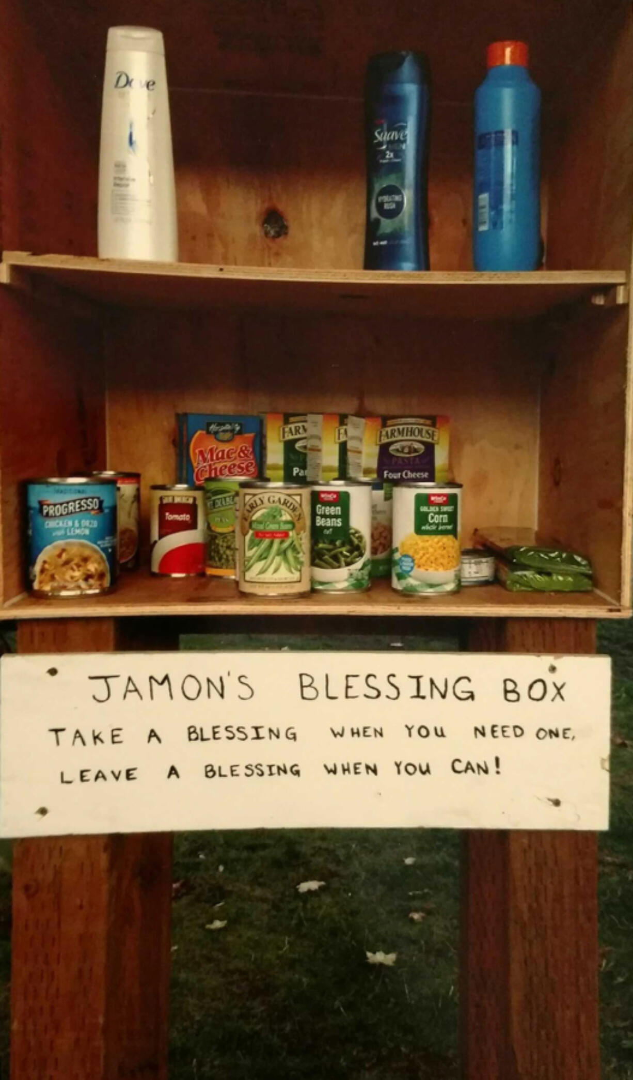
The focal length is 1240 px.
Determine the physical width of the golden sweet corn can at (x=427, y=539). 7 centimeters
how wide would u say the blue bottle with orange cap at (x=507, y=162) is 6 centimeters
Length of the early garden green beans can at (x=273, y=538)? 11 centimeters
For a two-finger grasp, how wide is the early garden green beans can at (x=273, y=538)? 7 centimeters
